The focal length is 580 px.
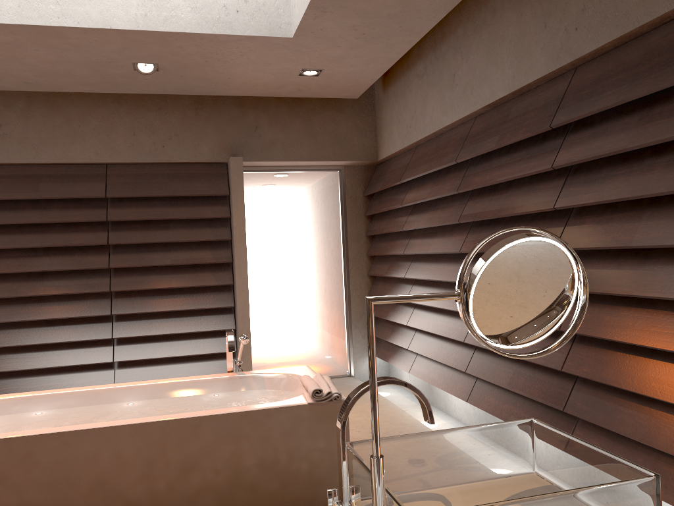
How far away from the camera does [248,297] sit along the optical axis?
479 cm

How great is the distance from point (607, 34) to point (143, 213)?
363 centimetres

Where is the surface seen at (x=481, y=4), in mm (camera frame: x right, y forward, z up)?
(849, 3431, 1460)

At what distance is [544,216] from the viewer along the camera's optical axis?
2953mm

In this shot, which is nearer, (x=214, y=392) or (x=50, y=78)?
(x=214, y=392)

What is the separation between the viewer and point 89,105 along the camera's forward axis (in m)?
4.73

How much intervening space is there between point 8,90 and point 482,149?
137 inches

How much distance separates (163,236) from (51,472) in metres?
2.67

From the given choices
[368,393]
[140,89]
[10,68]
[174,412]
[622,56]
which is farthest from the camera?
[368,393]

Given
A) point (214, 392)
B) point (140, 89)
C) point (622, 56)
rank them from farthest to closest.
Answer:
point (140, 89) > point (214, 392) > point (622, 56)

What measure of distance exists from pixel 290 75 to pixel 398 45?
3.00ft

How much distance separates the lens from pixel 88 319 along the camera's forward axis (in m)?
4.72

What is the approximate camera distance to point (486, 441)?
118cm

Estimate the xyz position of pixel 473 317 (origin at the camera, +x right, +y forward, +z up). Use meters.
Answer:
(0.19, 0.81, -0.09)

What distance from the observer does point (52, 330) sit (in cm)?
462

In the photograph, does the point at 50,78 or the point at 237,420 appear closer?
the point at 237,420

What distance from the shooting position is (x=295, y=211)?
17.9ft

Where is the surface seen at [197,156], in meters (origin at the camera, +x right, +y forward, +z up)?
(-1.18, 4.94, 0.82)

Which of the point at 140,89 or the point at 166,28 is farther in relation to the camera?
the point at 140,89

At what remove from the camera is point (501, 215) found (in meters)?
3.17

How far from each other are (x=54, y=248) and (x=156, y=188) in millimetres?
927

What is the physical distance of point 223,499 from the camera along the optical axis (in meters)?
2.53

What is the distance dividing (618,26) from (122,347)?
4.11 metres
